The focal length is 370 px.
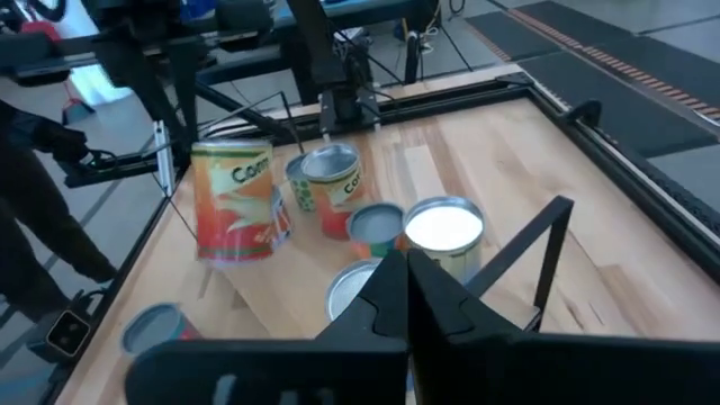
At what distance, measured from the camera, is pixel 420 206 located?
0.332 m

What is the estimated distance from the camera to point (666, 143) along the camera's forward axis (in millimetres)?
1855

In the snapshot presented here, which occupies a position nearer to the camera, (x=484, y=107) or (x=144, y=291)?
(x=144, y=291)

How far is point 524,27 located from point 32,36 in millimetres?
4126

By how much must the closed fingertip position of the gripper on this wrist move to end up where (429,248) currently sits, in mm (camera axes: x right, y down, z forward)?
(42, 17, 184)

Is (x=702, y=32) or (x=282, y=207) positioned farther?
(x=702, y=32)

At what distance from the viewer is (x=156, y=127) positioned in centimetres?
71.9

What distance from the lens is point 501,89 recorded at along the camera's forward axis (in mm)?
762

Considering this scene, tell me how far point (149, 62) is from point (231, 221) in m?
0.132

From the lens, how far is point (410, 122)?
75.7 cm

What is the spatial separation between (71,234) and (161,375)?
6.279 feet

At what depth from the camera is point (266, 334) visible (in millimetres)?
423

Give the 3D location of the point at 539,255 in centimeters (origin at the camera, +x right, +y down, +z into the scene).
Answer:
(21.2, 6.3, 43.9)

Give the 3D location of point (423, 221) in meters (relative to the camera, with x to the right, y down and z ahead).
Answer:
(0.052, 0.015, 0.319)

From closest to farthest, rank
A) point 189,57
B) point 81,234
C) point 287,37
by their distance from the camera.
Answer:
1. point 189,57
2. point 287,37
3. point 81,234

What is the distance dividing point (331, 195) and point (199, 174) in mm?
150

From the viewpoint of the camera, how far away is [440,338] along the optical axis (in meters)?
0.067

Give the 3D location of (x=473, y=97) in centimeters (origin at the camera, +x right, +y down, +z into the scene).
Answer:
(22.9, -22.1, 76.4)

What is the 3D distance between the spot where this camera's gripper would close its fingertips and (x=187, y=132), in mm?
252

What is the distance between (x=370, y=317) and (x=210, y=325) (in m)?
0.448

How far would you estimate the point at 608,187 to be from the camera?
0.504 meters

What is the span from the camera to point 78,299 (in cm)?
47.3

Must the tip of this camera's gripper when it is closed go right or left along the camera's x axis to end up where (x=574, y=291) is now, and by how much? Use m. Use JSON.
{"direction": "right", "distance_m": 0.218}

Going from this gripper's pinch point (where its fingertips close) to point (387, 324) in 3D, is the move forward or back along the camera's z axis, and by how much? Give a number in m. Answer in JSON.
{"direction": "back", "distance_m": 0.047}

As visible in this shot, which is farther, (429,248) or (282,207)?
(282,207)

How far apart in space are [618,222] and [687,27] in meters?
3.585

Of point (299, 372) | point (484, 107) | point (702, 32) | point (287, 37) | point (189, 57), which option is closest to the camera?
point (299, 372)
